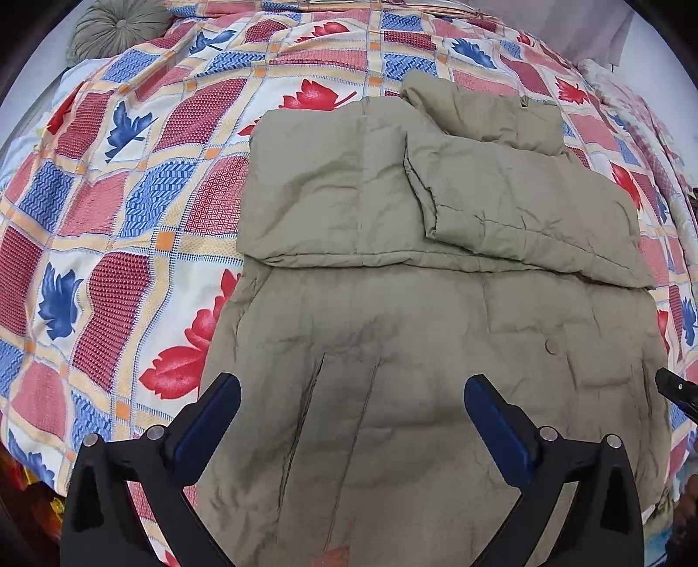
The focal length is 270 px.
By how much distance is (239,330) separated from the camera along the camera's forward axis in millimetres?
181

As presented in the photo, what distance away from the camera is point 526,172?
0.709 feet

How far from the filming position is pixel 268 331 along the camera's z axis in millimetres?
178

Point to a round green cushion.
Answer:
(117,31)

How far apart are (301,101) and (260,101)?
0.185ft

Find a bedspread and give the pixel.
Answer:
[109,217]

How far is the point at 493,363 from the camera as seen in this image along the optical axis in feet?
0.55

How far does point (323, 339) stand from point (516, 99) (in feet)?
1.43

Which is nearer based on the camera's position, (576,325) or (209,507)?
(209,507)

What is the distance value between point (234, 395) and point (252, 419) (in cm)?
7.3

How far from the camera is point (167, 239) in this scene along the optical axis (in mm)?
203

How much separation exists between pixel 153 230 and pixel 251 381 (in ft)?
0.57

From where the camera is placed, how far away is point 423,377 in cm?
16.6

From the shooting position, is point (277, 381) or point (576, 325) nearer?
point (277, 381)

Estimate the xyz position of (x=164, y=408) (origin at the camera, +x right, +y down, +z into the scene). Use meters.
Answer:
(-0.160, 0.094, 0.176)

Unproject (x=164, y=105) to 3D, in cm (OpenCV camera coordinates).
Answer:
(-29.9, -30.9, 26.6)

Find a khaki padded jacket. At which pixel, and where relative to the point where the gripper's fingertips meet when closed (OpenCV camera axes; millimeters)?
(392, 305), offset (28, -30, 51)

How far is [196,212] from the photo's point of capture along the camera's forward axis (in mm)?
217

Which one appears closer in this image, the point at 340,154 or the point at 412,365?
the point at 412,365

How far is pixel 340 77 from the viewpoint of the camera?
29.3 cm
